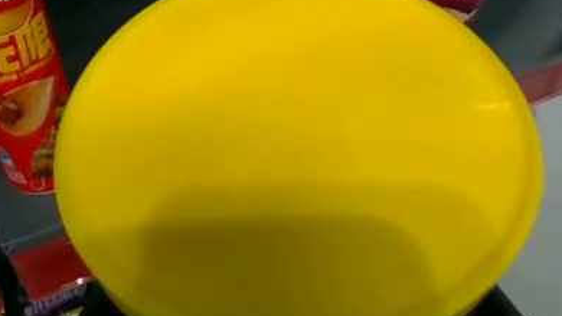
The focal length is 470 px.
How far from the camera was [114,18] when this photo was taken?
524 millimetres

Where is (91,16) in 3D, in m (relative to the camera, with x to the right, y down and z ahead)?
(-0.210, -0.156, 0.519)

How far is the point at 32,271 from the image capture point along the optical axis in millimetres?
312

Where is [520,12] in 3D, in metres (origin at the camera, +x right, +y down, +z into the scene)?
(0.294, -0.177, 0.609)

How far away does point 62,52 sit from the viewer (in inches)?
18.48

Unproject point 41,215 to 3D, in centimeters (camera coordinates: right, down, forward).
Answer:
(-17.7, 4.3, 33.0)

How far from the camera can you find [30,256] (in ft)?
1.01

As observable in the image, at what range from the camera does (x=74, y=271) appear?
32.6 centimetres

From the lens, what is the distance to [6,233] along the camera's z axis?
31.7 cm

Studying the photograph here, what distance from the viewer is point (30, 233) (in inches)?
12.55

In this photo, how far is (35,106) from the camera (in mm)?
294

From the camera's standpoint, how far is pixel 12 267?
31.3 cm
